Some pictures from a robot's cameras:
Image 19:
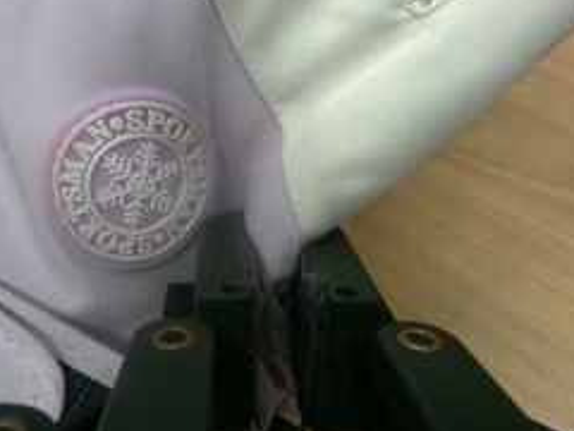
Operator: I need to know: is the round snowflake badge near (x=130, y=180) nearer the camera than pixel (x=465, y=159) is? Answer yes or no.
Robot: yes
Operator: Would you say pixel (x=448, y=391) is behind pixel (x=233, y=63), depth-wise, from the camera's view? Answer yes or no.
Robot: no
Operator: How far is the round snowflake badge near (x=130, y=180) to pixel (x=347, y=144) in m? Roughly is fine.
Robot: roughly 0.04 m
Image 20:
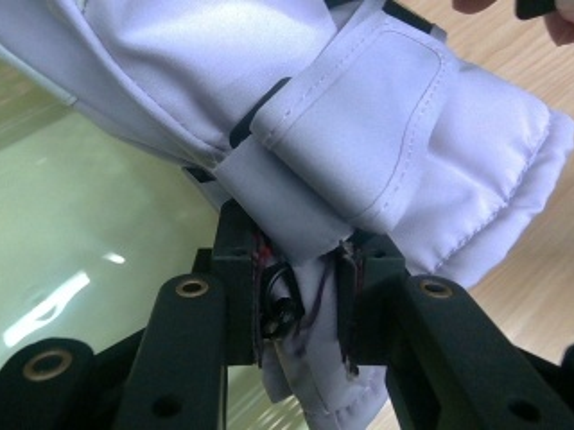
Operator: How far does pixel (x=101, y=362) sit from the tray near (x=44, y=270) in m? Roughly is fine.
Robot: roughly 0.20 m
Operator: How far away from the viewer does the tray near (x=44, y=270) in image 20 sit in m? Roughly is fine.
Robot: roughly 0.23 m
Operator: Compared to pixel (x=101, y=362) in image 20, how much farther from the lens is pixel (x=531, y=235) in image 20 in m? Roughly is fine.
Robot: roughly 0.24 m
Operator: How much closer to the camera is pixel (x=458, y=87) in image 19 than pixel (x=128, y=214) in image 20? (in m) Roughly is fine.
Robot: 0.15 m
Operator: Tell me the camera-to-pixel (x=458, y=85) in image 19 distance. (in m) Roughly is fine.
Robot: roughly 0.09 m
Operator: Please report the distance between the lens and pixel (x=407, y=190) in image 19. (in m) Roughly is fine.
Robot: roughly 0.19 m
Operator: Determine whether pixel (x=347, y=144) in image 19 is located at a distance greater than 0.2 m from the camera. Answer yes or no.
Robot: no
